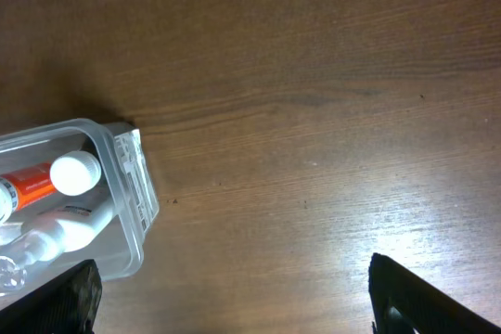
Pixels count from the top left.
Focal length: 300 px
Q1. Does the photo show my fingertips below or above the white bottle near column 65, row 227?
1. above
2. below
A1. 2

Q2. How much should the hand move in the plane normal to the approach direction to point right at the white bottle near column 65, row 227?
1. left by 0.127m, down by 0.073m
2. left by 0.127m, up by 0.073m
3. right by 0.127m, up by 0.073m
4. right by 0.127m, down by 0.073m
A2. 1

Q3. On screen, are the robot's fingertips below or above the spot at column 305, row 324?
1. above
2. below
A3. 1

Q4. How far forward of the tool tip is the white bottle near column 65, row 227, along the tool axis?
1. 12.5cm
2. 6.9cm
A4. 1

